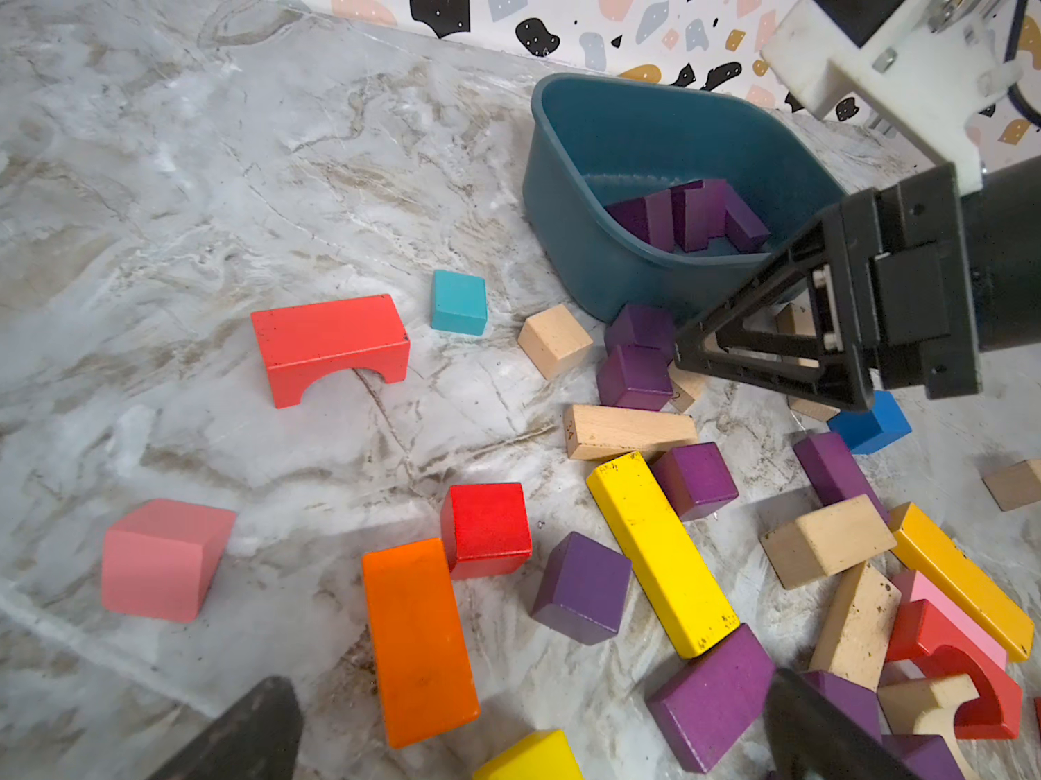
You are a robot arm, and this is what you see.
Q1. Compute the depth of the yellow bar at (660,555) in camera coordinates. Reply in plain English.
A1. Around 21.3 cm.

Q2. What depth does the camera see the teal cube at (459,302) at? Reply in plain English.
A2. 24.5 cm, roughly.

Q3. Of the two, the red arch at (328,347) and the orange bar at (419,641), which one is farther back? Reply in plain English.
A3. The red arch is further.

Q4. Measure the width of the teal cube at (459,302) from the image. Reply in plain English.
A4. Best guess: 2.8 cm.

